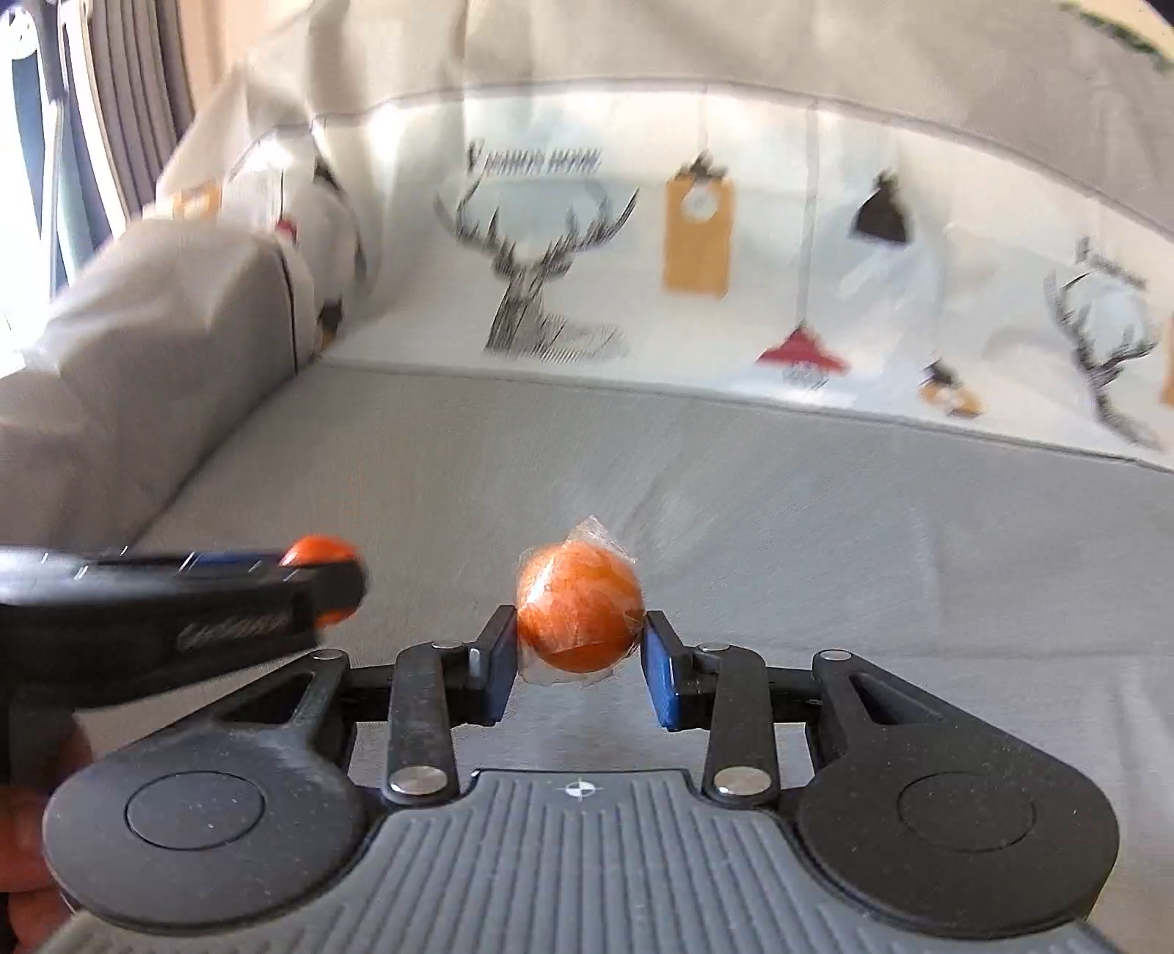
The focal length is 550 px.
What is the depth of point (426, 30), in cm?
37.7
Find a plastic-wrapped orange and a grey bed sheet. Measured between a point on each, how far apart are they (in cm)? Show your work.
Plastic-wrapped orange: at (580, 601), depth ≈ 12.6 cm
Grey bed sheet: at (1000, 574), depth ≈ 27.4 cm
Offset in the image plane ≈ 27.0 cm
Depth offset = 27.4 - 12.6 = 14.8 cm
Distance = √(offset in the image plane² + depth offset²) = √(27.0² + 14.8²) = 30.8 cm
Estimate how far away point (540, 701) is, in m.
0.25
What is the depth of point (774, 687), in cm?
8.7
